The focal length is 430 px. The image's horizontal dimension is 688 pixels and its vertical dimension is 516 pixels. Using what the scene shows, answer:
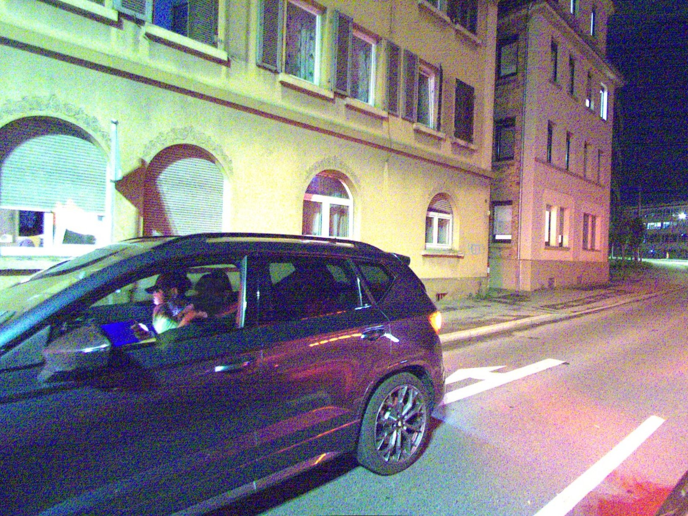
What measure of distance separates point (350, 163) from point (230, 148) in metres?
2.78

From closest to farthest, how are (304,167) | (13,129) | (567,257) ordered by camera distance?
(13,129) < (304,167) < (567,257)

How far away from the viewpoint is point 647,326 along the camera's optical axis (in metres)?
8.79

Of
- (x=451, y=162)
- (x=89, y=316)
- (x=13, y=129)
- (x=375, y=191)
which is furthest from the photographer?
(x=451, y=162)

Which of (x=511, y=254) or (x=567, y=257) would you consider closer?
(x=511, y=254)

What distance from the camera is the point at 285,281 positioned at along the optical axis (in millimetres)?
2647

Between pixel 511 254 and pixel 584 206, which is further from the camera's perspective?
pixel 584 206

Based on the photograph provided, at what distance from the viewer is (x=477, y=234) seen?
12907mm

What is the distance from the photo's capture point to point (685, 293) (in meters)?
15.9

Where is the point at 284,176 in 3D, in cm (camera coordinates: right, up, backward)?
(-114, 151, -828)

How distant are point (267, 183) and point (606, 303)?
10.6m

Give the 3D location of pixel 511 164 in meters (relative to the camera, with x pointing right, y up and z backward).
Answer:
(6.41, 3.42, -15.92)

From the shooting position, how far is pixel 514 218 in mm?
15924

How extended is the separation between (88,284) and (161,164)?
5585mm

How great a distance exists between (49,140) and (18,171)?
55 cm

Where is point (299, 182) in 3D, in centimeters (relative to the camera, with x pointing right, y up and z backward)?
(-88, 145, -849)

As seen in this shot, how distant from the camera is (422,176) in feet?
36.1

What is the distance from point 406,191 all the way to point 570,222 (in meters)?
10.8

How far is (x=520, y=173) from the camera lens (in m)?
15.7

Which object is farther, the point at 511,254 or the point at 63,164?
the point at 511,254

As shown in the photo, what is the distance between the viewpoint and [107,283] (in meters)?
1.93

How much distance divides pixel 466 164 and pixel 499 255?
550 centimetres

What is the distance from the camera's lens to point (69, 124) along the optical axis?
20.1ft
